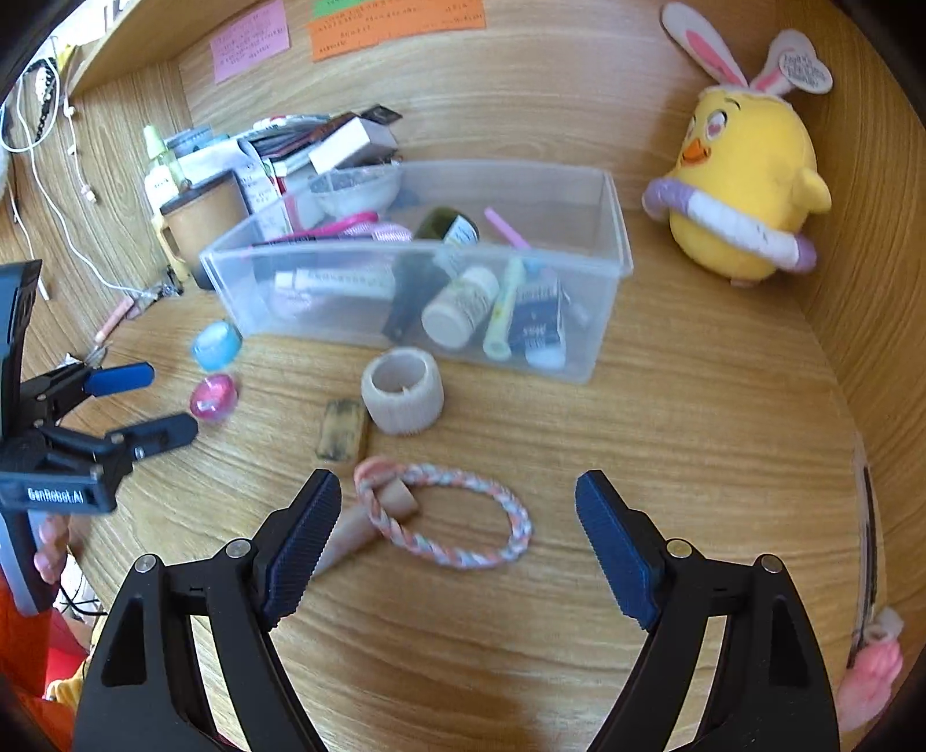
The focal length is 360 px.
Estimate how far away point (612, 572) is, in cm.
7.7
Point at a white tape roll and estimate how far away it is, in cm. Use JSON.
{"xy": [410, 393], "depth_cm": 15.7}
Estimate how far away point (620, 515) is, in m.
0.082
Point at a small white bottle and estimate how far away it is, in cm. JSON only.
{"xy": [461, 306], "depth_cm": 16.8}
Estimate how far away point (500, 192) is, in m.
0.259
